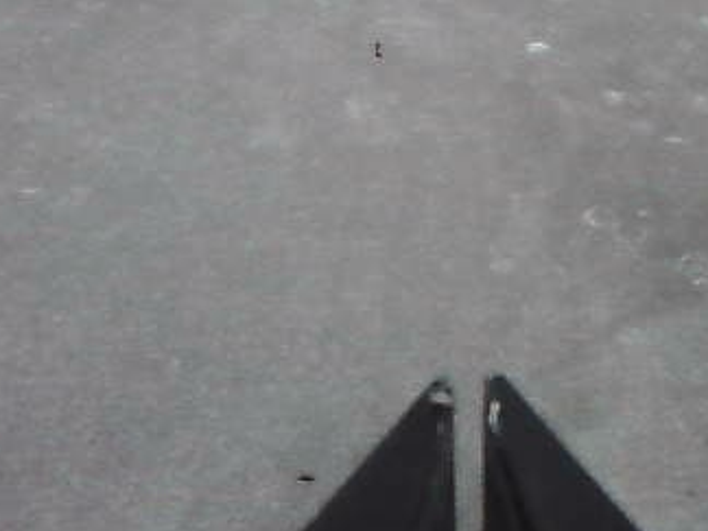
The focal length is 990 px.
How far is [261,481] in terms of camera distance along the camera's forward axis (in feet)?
0.877

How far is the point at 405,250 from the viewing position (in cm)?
34.3

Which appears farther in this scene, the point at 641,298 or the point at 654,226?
the point at 654,226

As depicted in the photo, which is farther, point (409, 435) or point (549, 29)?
point (549, 29)

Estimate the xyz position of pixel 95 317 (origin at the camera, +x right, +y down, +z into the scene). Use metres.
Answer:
(-0.078, 0.015, 0.317)

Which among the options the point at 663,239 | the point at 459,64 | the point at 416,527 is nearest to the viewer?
the point at 416,527

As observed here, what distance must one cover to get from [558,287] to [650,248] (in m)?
0.042

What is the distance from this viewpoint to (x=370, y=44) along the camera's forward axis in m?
0.469

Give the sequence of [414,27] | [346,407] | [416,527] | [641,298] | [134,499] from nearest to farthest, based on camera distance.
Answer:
[416,527]
[134,499]
[346,407]
[641,298]
[414,27]

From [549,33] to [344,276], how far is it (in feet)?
0.716

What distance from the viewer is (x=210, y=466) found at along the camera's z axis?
0.891 ft

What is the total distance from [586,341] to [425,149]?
12.2 centimetres

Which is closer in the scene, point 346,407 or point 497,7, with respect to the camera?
point 346,407

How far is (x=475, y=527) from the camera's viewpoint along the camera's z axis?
0.254 meters

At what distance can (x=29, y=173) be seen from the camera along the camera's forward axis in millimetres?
381

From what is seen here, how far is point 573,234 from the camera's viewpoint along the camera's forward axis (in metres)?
0.350

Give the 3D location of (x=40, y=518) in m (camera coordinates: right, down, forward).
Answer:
(-0.075, 0.061, 0.260)

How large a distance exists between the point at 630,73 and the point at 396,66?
11.0cm

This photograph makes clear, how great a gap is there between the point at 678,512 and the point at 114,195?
22.2 centimetres

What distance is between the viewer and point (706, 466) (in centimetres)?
26.8

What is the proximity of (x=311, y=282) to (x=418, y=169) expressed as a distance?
7.9cm

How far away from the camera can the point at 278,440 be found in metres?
0.278

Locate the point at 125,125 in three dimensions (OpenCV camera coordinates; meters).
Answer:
(-0.091, -0.056, 0.407)
